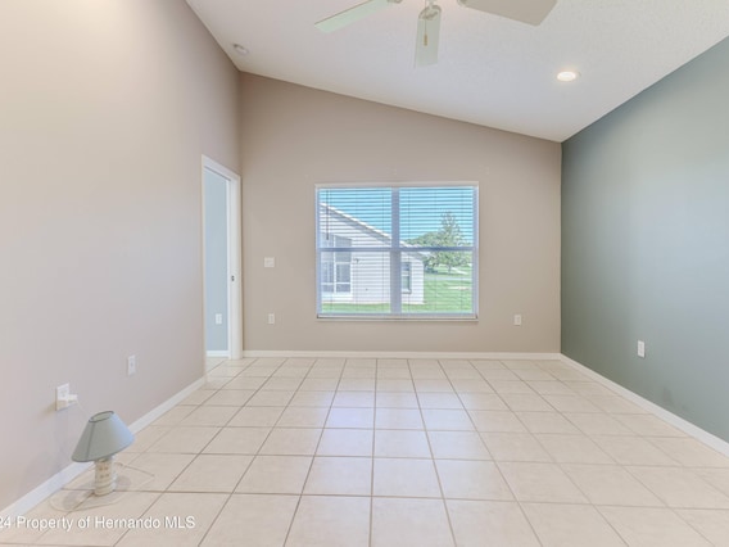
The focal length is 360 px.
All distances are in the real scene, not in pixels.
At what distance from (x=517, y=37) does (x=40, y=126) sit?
273 centimetres

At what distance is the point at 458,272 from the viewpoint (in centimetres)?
406

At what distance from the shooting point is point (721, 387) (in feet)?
6.72

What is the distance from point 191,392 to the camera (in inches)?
122

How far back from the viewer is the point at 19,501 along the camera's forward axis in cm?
164

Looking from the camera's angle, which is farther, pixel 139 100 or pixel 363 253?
pixel 363 253

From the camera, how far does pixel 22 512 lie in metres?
1.64

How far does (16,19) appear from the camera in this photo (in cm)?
161

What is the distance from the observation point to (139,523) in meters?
1.58

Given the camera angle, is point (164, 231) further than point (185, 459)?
Yes

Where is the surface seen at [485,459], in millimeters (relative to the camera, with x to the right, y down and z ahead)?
(692, 1054, 2013)

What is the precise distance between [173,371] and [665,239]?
379cm

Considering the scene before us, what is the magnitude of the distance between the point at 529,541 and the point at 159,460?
193 cm

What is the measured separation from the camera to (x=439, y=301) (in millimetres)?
4079

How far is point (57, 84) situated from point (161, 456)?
2.04 m

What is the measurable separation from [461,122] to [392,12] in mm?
1793

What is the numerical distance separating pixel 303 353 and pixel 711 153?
383 cm

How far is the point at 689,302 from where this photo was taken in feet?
7.44

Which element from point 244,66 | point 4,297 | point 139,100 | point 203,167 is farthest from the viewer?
point 244,66

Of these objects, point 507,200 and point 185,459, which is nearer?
point 185,459

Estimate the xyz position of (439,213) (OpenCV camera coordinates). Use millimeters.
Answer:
(860, -679, 4052)

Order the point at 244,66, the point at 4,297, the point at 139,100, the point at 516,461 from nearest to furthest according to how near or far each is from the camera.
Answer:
the point at 4,297 → the point at 516,461 → the point at 139,100 → the point at 244,66

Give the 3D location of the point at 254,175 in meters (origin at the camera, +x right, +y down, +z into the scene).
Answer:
(-1.23, -1.11, 4.09)
